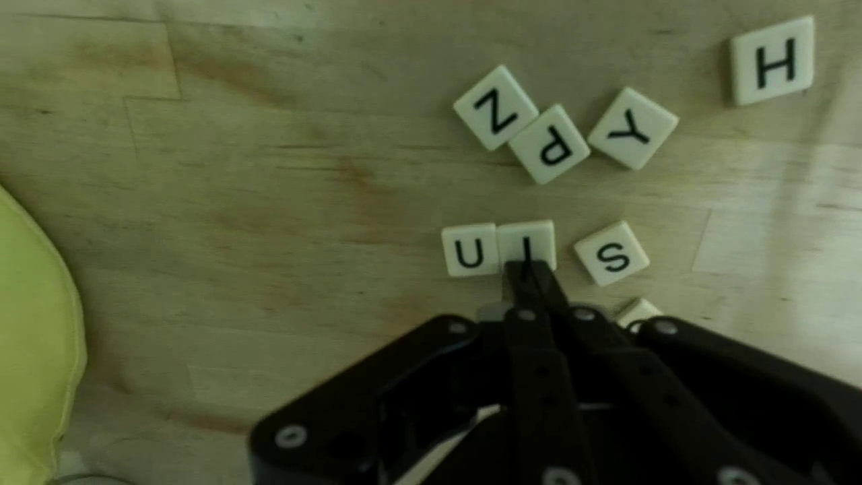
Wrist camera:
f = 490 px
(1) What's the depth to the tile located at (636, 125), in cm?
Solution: ~14.3 cm
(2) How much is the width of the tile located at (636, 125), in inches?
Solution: ~0.7 in
